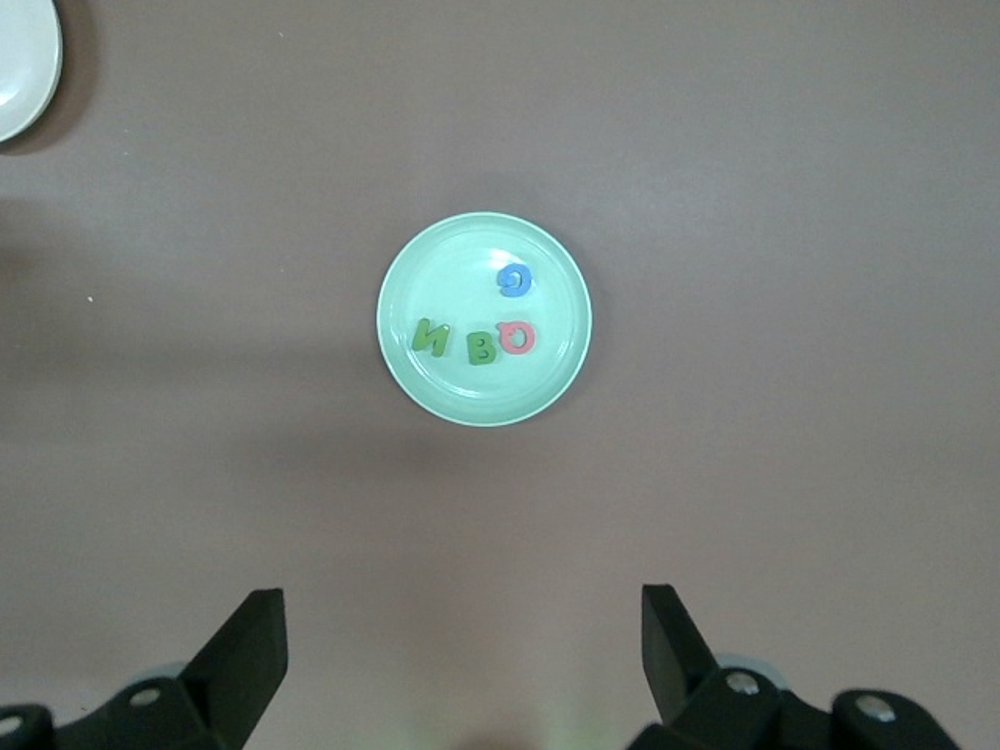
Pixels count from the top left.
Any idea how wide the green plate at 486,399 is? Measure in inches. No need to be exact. 8 in
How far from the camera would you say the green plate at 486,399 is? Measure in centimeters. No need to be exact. 59 cm
